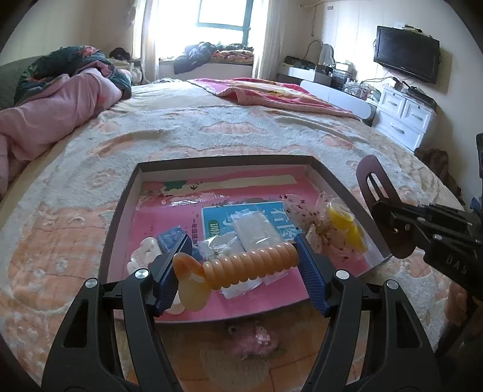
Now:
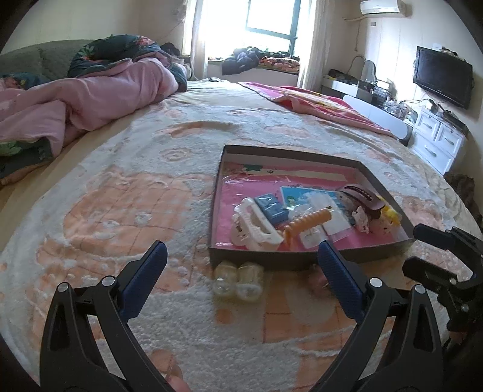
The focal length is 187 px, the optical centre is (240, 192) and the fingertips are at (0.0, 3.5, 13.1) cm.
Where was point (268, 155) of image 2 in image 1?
[193, 167]
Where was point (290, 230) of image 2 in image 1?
[197, 281]
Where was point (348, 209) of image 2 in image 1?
[296, 225]
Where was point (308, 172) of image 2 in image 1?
[244, 180]
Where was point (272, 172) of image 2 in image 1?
[196, 187]
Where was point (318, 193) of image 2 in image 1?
[250, 212]
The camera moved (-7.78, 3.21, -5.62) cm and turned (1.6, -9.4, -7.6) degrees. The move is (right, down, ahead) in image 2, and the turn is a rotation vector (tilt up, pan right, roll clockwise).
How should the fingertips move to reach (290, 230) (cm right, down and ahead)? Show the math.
In image 1: (197, 281)
Lens distortion: too large to triangulate
Depth ≈ 20.2 cm
Right of the camera ≈ 5.6 cm
Down from the camera ≈ 4.3 cm
Offset = (right, down, depth) − fingertips = (5.6, 4.3, 20.2) − (0.0, 3.5, 13.1) = (5.6, 0.8, 7.1) cm
Between the fingers? no
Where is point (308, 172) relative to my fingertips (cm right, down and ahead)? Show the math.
In image 1: (244, 180)
Lens distortion: too large to triangulate
Depth ≈ 34.9 cm
Right of the camera ≈ 13.3 cm
Down from the camera ≈ -3.8 cm
Offset = (right, down, depth) − fingertips = (13.3, -3.8, 34.9) − (0.0, 3.5, 13.1) = (13.3, -7.3, 21.8) cm
Between the fingers? no
